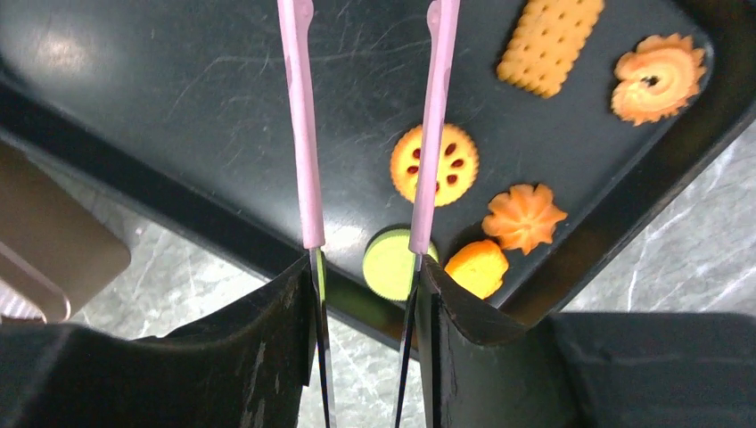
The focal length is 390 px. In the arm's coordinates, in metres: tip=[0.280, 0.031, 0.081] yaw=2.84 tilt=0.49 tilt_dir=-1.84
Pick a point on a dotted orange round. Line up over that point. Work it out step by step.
Dotted orange round: at (457, 160)
Spot straight below the gripper: (378, 196)
Gap right in the picture ≈ 0.043 m
Gap up in the picture ≈ 0.022 m
Picture right, in the arm's axes = (cos(yaw), sin(yaw)) = (cos(2.84), sin(2.84)) = (-0.955, 0.297)
Picture up, in the arm's axes = (-sin(yaw), cos(yaw)) = (-0.297, -0.955)
Move = gap right * picture right + gap up * picture up = 0.043 * (-0.955, 0.297) + 0.022 * (-0.297, -0.955) = (-0.048, -0.008) m
Goal = tip + move = (0.280, 0.031) + (-0.048, -0.008) = (0.232, 0.023) m
Distance to move = sqrt((-0.048)^2 + (-0.008)^2) = 0.049 m
Already lined up (within 0.02 m)? 0.049 >= 0.02, so no
